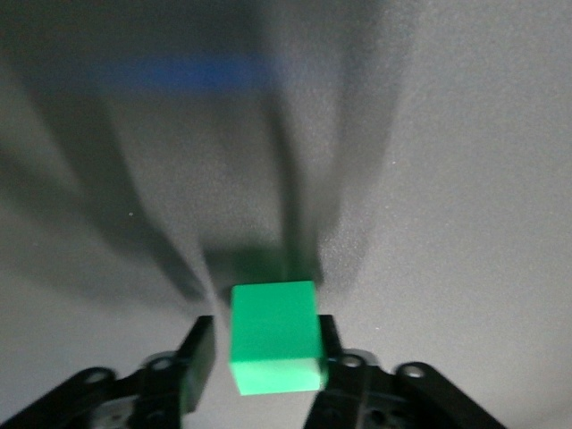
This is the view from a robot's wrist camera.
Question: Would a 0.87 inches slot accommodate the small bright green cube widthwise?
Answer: no

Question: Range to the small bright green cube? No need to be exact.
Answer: 5 inches

